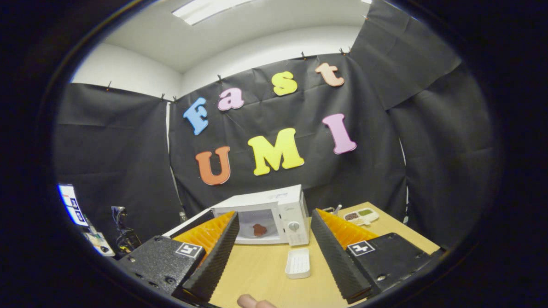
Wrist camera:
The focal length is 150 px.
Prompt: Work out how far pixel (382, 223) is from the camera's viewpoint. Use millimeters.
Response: 439 mm

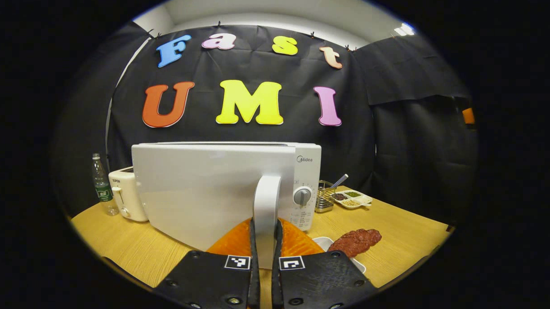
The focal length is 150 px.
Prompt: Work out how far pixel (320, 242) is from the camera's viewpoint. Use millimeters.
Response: 234 mm

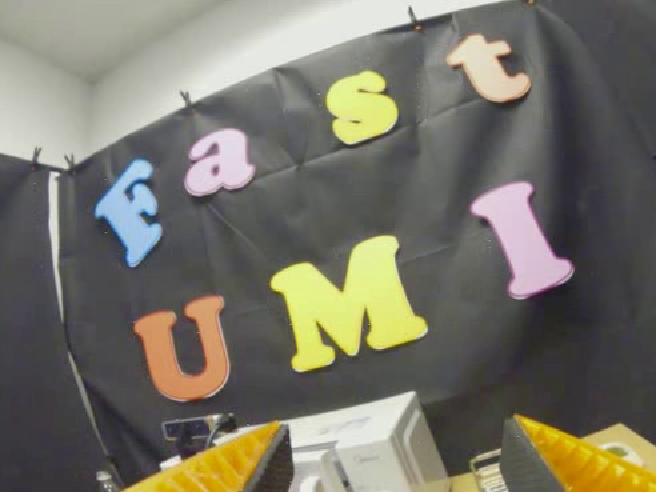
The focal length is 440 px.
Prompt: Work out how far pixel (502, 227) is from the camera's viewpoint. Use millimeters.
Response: 925 mm

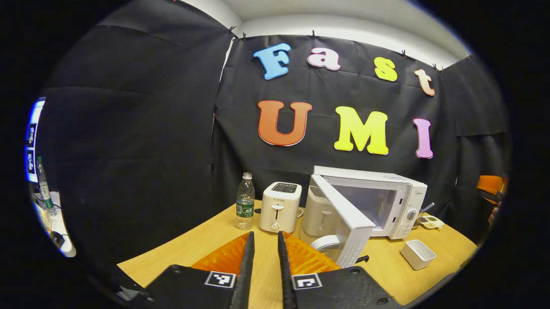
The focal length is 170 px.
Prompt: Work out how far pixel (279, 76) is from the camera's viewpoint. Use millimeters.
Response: 889 mm

